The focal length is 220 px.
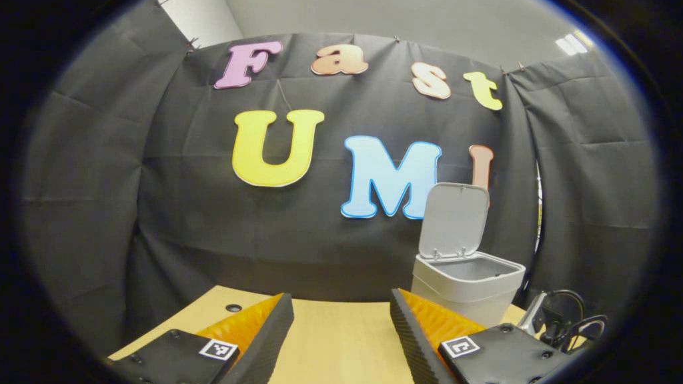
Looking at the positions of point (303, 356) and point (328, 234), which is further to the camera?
point (328, 234)

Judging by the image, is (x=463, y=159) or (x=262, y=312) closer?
(x=262, y=312)

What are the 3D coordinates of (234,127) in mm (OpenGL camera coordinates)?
(-436, 307, -760)

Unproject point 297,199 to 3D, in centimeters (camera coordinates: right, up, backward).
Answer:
(-16.1, -3.1, -76.3)

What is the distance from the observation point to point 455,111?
34.51 inches

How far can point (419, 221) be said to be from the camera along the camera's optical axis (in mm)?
787

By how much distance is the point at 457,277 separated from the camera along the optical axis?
0.491m

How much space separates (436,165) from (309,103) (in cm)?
60.2

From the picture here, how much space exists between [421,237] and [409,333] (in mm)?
463

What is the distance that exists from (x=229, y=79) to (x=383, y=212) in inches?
38.84

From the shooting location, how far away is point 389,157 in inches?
31.35

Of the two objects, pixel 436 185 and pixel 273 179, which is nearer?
pixel 436 185

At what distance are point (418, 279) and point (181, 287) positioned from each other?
0.963 m

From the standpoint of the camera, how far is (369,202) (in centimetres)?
77.1

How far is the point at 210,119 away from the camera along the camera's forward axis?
0.750 m

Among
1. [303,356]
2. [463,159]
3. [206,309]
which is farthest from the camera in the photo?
[463,159]

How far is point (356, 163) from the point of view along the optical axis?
0.777m

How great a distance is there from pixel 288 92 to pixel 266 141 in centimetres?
26.7

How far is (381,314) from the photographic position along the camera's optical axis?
24.75 inches

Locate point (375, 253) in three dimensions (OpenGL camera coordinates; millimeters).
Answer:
(127, -262, -764)

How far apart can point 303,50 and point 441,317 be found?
1.183 meters

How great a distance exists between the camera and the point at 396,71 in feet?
2.857

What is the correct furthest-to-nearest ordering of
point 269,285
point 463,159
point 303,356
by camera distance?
point 463,159 > point 269,285 > point 303,356
